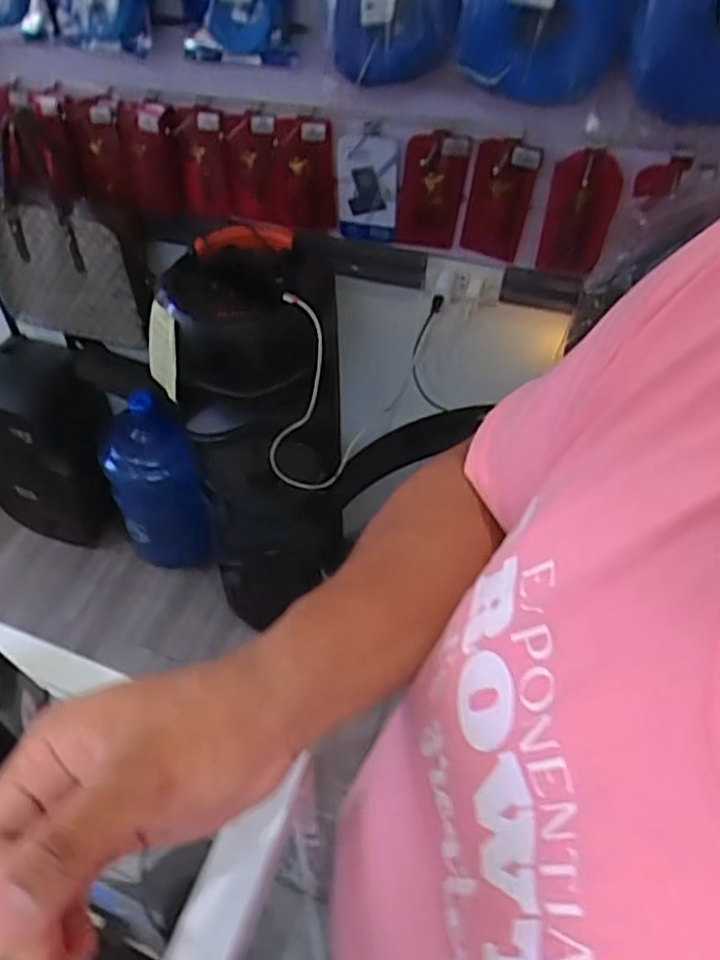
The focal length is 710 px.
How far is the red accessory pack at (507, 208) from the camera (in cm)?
100.7
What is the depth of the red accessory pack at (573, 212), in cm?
96.9
